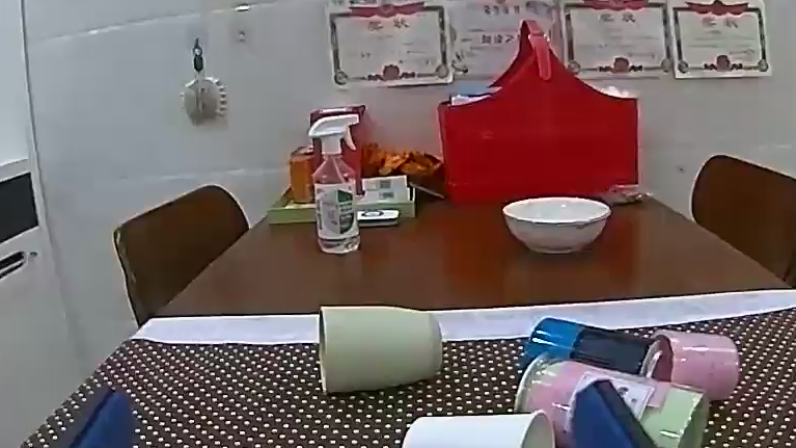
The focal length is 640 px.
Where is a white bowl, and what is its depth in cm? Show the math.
Location: (548, 224)
Edges: (506, 225), (604, 225)
Size in pixels = 604 - 506 = 98 px
True size ≈ 15.0 cm
Distance from the camera = focal length × true size / size in pixels = 640 × 15.0 / 98 = 98.0 cm
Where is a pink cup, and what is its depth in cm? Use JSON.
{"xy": [692, 360], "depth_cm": 45.7}
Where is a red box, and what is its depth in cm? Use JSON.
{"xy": [542, 134], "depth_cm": 125.6}
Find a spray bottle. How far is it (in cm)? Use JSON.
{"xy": [334, 181], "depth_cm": 102.4}
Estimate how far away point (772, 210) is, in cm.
97.7
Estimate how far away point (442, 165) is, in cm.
137.6
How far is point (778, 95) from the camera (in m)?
1.35
